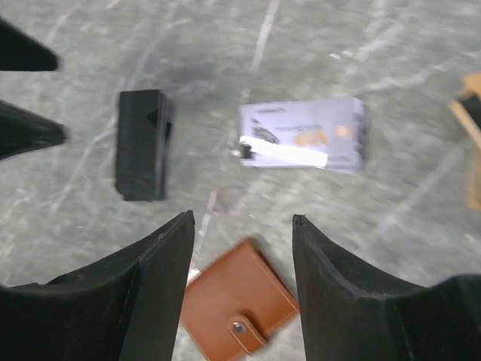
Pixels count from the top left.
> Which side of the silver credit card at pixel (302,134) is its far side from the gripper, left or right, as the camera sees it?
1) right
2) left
1
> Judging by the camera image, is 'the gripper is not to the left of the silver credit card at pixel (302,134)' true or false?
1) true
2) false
2
